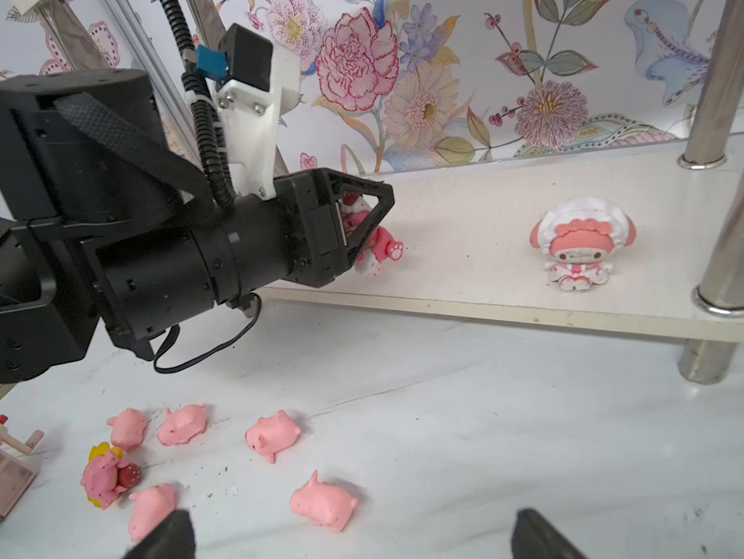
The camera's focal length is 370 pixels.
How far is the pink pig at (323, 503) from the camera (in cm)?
26.2
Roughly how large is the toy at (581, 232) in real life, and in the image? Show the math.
Actual size ~ 6.4 cm
Edges: (565, 201), (606, 282)
Apparent size = sqrt((606 - 565)**2 + (282 - 201)**2) = 91 px
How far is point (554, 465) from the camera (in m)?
0.260
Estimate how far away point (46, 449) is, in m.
0.469
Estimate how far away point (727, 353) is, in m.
0.241
